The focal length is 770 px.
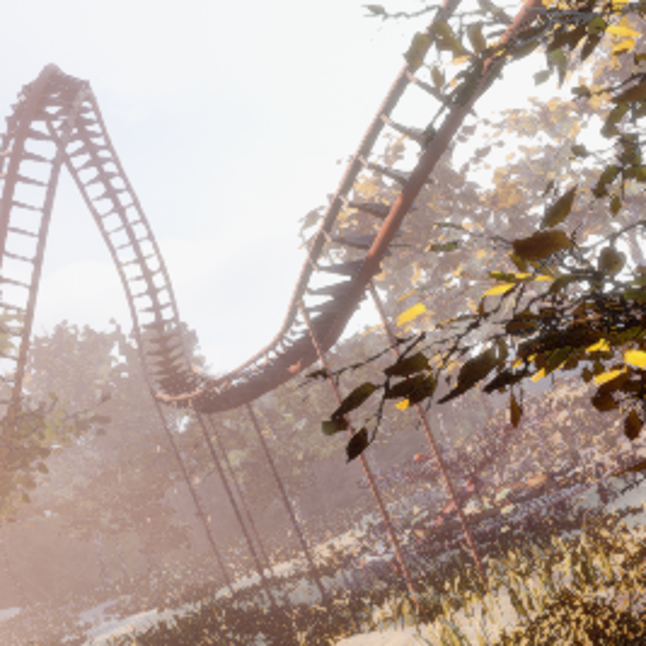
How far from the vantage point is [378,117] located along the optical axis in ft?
58.7

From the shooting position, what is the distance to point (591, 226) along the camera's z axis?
215ft

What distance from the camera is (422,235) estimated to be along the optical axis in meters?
58.0

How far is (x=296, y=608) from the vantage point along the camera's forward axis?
31.4 metres

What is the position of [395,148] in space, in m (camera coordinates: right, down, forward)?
(5.06, -11.14, 57.45)

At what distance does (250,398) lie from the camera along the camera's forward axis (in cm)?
2837

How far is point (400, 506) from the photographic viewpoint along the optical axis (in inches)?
2361

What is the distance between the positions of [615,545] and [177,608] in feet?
98.5

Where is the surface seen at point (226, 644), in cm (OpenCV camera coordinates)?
(-325, 1080, 2418)

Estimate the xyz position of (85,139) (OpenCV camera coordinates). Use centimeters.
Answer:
(-1063, -764, 3770)

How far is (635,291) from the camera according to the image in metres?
2.66

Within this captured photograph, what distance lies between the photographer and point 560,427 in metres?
57.7
